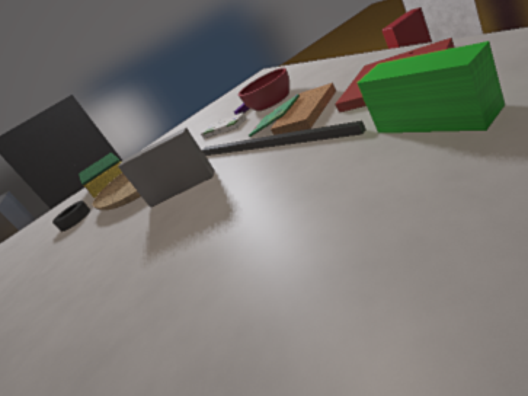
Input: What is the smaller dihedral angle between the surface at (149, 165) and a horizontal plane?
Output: 90 deg
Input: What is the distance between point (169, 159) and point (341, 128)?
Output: 0.208 m
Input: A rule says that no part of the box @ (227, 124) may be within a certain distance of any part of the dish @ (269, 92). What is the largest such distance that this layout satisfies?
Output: 0.013 m
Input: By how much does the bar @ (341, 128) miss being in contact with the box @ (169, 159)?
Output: 0.040 m
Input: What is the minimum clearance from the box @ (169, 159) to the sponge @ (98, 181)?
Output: 0.210 m
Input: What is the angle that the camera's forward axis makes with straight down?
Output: 64 deg
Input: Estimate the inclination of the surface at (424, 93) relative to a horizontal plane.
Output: 90 deg
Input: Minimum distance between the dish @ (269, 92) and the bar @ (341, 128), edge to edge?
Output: 0.102 m
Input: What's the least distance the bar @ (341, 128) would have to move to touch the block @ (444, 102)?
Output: 0.017 m
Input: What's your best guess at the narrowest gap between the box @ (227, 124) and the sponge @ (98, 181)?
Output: 0.158 m
